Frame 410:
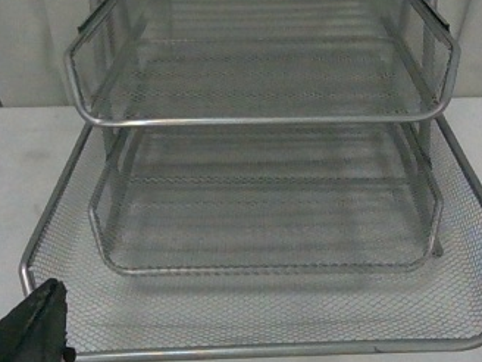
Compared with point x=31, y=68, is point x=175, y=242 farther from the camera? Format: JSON {"result": false}
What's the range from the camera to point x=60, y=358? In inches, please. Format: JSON {"result_in": 3.8}
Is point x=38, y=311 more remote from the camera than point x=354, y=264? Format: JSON {"result": false}
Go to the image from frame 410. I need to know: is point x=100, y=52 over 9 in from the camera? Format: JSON {"result": true}
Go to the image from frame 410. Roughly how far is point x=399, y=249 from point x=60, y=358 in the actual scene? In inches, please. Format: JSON {"result_in": 17.1}
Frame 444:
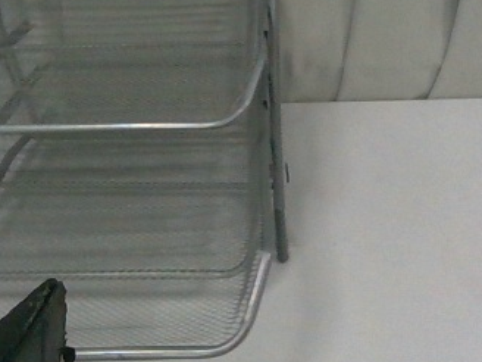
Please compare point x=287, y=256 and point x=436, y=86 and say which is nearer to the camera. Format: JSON {"result": "point x=287, y=256"}
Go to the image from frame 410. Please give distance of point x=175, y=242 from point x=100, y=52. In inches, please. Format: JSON {"result_in": 6.8}
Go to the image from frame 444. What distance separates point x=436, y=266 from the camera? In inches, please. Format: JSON {"result_in": 19.2}
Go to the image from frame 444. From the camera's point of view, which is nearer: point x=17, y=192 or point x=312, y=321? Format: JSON {"result": "point x=312, y=321"}
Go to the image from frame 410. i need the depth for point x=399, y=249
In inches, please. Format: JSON {"result_in": 19.6}
